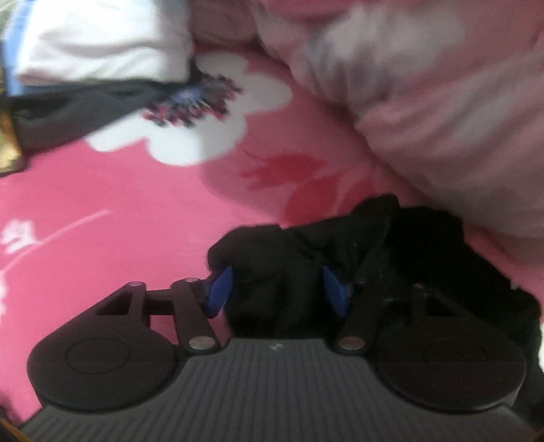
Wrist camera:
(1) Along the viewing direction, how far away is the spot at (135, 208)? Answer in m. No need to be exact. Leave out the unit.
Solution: 0.18
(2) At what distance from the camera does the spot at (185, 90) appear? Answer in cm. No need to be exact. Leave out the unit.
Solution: 28
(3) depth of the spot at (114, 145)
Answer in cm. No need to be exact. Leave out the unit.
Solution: 22
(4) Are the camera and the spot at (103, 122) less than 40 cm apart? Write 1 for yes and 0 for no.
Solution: 1
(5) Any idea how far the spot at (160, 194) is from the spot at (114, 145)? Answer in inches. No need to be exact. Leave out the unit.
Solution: 4
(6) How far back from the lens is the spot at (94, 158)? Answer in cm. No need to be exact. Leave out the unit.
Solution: 20
